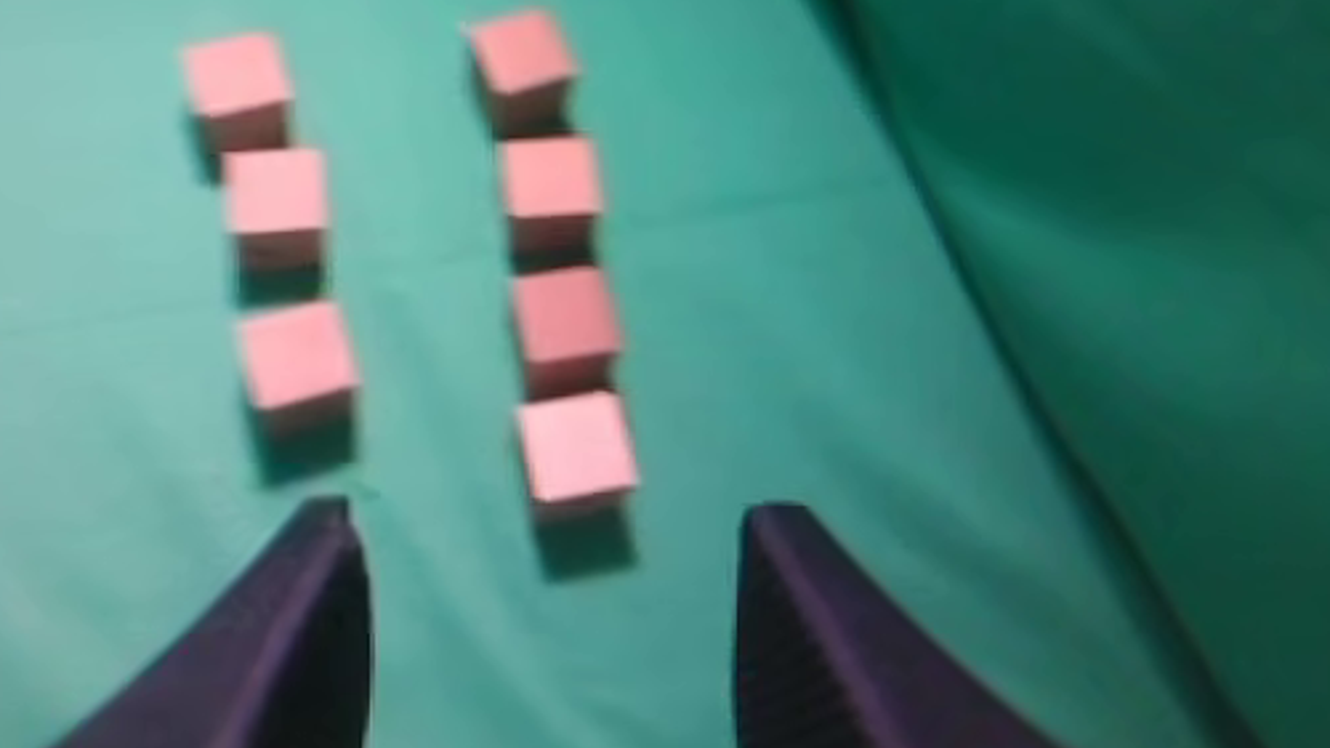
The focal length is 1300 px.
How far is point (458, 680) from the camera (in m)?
0.384
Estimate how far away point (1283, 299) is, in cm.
35.5
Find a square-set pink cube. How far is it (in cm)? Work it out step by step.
Position in the image: (240, 83)
Opposite edges: (193, 101), (290, 85)
Span in the image = sqrt((290 - 193)**2 + (101 - 85)**2) = 98 px
Physical span ~ 3.2 cm
Depth = focal length * physical span / span in the image = 1300 * 3.2 / 98 = 42.4 cm
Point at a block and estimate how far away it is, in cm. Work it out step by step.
Position in the image: (565, 310)
Opposite edges: (521, 338), (618, 322)
Span in the image = sqrt((618 - 521)**2 + (338 - 322)**2) = 98 px
Physical span ~ 3.1 cm
Depth = focal length * physical span / span in the image = 1300 * 3.1 / 98 = 41.1 cm
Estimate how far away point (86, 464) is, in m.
0.402
